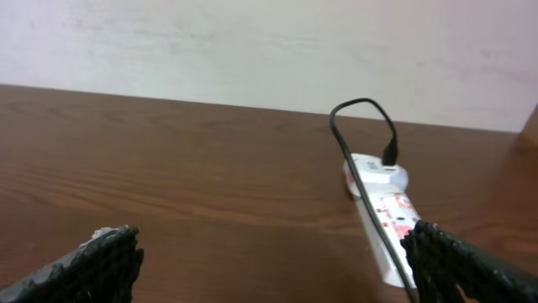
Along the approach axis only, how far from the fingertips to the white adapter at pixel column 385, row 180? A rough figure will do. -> Approx. 24 cm.
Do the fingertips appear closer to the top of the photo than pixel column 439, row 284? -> Yes.
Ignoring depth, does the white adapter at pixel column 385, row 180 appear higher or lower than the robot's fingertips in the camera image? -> Higher.
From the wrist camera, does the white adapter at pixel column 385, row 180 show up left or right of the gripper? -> Right.
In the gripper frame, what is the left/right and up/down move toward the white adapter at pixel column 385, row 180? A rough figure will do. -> Right by 16 cm / down by 11 cm.
